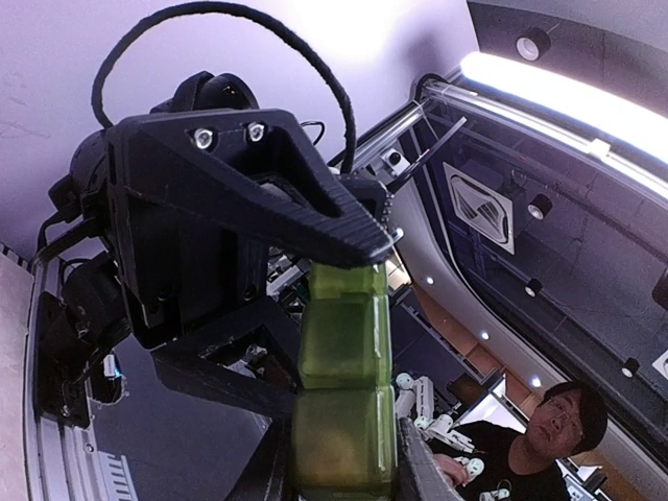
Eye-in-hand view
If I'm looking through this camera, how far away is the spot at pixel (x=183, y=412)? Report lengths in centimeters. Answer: I'd say 50.9 cm.
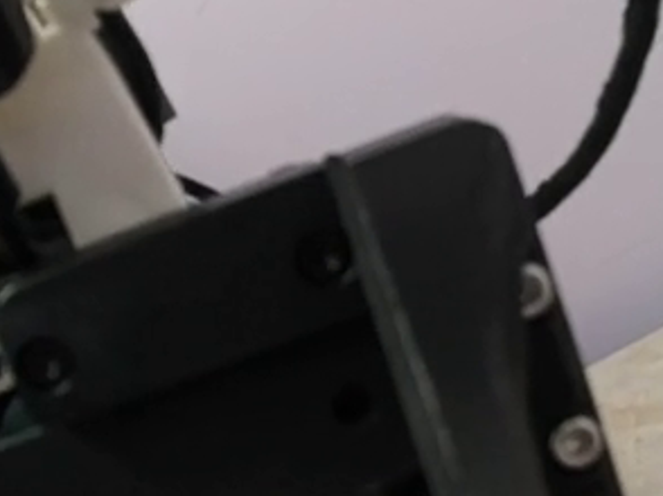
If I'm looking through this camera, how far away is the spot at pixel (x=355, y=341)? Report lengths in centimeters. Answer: I'd say 14.0 cm.
